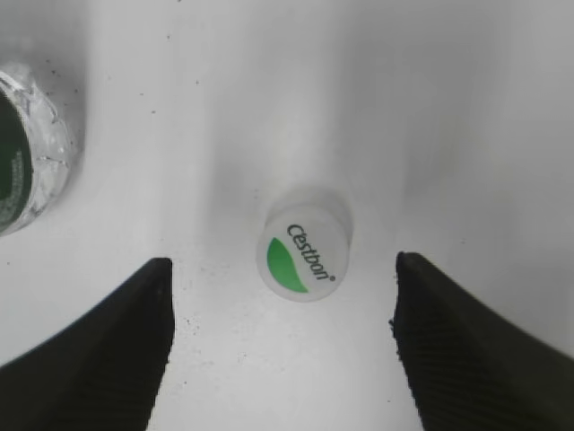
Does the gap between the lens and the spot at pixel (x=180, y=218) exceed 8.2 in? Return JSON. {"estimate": false}
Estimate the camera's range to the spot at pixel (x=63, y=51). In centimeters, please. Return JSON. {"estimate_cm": 15.5}
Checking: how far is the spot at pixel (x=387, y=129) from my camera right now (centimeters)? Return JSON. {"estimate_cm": 14.6}
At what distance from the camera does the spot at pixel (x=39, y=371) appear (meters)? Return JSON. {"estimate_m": 0.070}
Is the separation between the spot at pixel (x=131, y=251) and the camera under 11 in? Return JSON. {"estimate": true}
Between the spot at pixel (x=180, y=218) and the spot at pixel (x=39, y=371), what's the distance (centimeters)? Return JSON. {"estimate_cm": 9.4}
